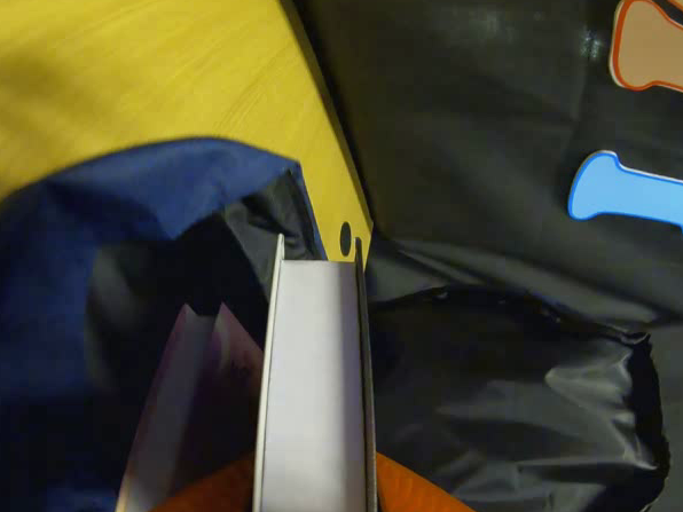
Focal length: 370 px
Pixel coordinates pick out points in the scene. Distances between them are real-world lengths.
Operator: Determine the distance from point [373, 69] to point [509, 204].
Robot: 28.8 cm
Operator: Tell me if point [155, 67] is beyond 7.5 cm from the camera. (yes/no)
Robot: yes
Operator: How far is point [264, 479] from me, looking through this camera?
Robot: 8.2 cm
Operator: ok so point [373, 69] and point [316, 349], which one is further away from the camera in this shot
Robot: point [373, 69]
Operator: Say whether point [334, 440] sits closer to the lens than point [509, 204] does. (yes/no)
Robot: yes
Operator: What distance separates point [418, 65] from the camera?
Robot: 33.0 cm
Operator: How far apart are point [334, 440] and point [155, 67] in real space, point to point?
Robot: 24.0 cm
